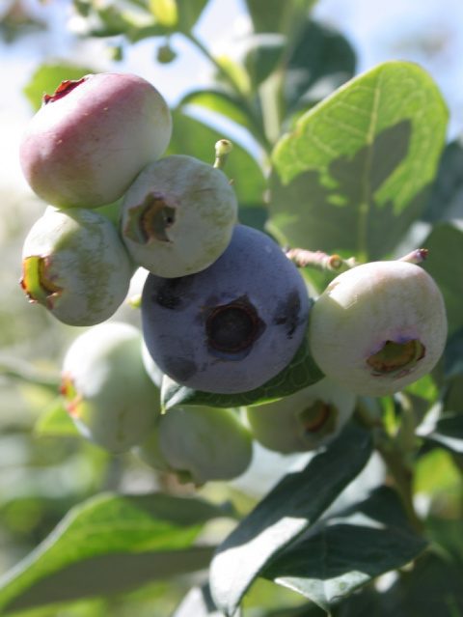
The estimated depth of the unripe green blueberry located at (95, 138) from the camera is 12.3 centimetres.
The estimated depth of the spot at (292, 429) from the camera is 15.2 centimetres.
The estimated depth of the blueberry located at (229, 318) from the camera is 12.6 centimetres.
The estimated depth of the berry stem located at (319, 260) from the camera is 13.5 centimetres.
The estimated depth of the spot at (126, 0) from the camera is 20.5 centimetres.
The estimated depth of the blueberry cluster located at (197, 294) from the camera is 12.5 centimetres.
